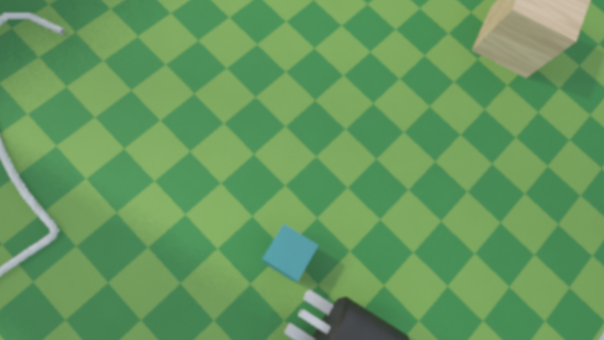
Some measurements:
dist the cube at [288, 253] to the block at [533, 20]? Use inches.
Roughly 8.8 inches.
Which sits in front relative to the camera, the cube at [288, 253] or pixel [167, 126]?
The cube at [288, 253] sits closer.
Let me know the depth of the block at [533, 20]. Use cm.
I'd say 27.2 centimetres.
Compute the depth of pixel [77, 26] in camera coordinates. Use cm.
Looks like 27.1 centimetres.
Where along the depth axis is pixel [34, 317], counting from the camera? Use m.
0.214 metres from the camera.
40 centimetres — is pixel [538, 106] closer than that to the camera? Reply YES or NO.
YES
